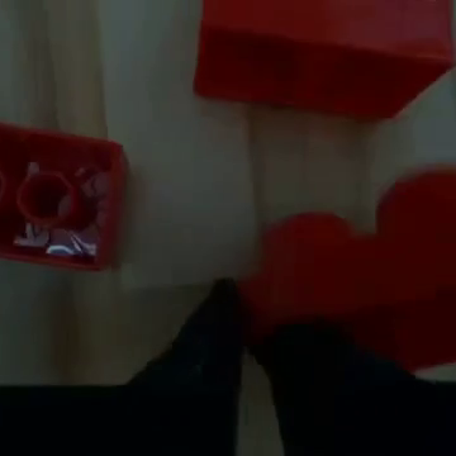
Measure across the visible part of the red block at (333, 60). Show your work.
Physical size ≈ 6.4 cm
Opposite edges: (199, 60), (452, 60)
Size in the image = 452 - 199 = 253 px
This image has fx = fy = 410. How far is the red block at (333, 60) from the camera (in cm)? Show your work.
Distance = focal length * physical size / size in the image = 410 * 6.4 / 253 = 10.4 cm
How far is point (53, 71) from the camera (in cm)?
12.2
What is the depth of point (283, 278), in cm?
9.9
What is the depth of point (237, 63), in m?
0.110
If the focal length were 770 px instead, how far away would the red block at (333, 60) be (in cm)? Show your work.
Distance = focal length * physical size / size in the image = 770 * 6.4 / 253 = 19.5 cm
